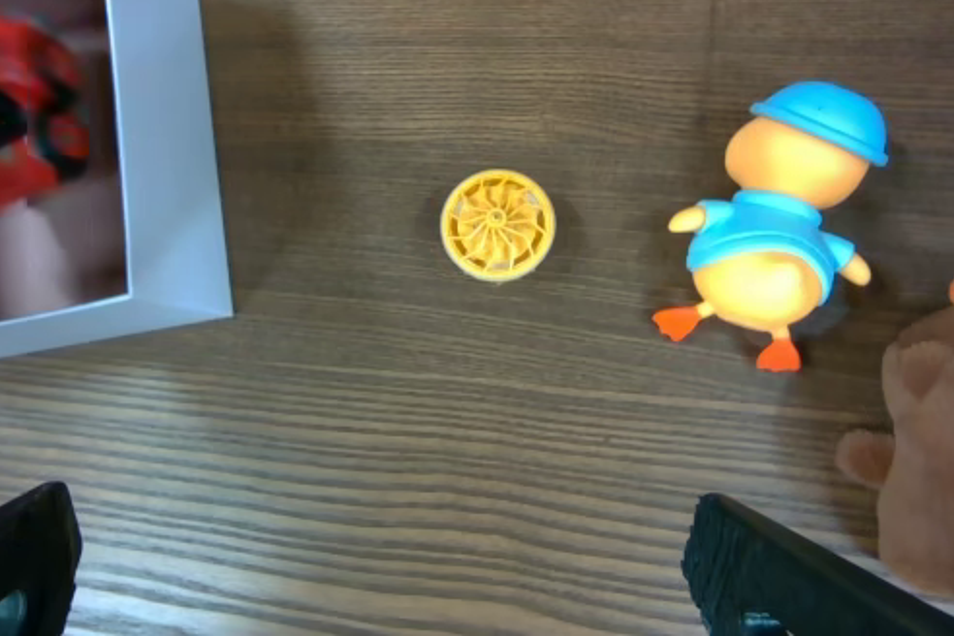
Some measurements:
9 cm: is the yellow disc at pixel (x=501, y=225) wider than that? No
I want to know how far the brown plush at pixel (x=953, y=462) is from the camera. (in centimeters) Somewhere near 22.0 cm.
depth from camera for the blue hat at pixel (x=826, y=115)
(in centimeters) Estimated at 24.2 cm.
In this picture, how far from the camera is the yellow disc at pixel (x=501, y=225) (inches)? Its depth is about 11.2 in.
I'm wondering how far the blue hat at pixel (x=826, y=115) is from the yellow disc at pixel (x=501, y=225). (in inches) approx 5.2 in
